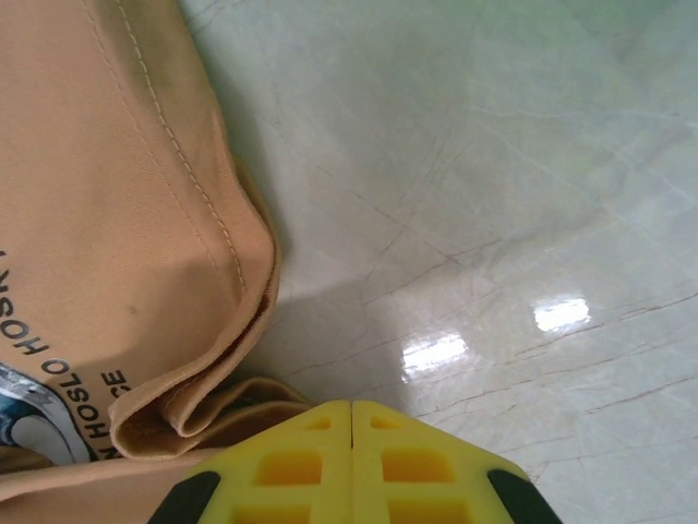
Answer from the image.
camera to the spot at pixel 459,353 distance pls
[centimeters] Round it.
The spot at pixel 459,353 sits about 12 centimeters away.

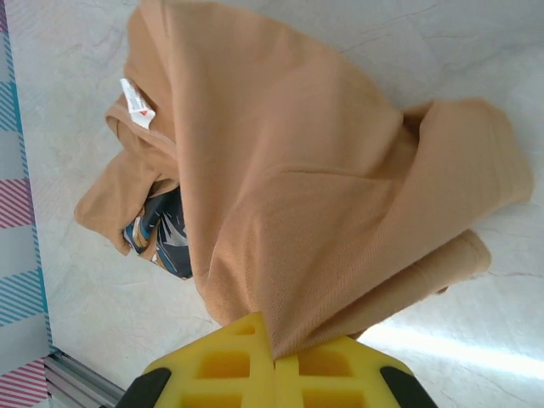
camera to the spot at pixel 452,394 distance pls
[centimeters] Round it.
The spot at pixel 452,394 sits about 22 centimeters away.

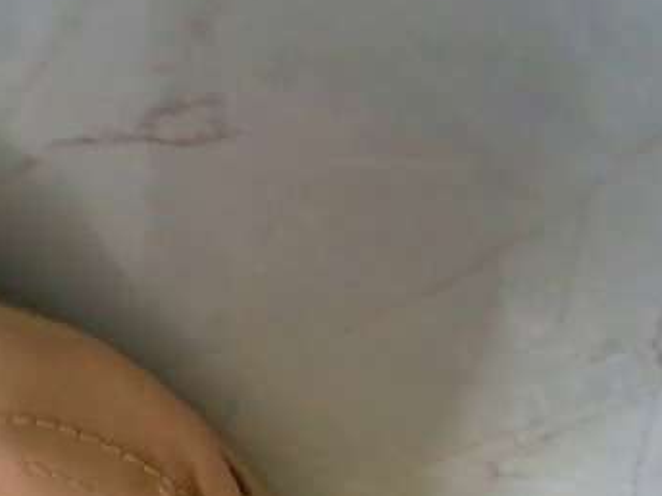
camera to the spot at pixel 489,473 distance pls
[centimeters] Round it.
The spot at pixel 489,473 sits about 8 centimeters away.

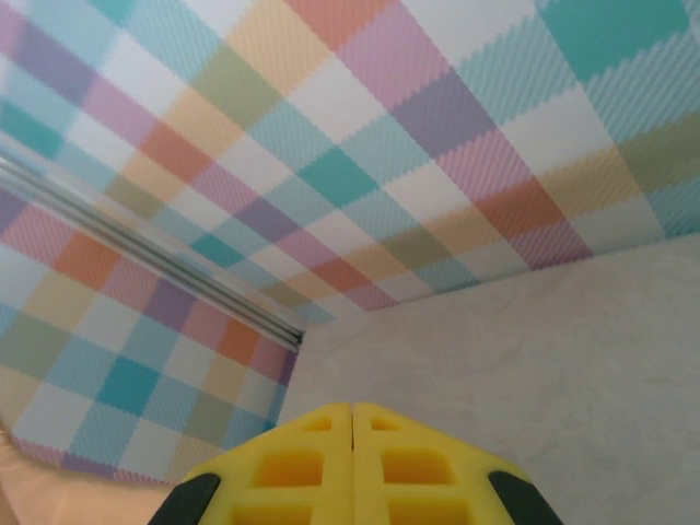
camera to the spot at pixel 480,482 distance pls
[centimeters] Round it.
The spot at pixel 480,482 sits about 6 centimeters away.

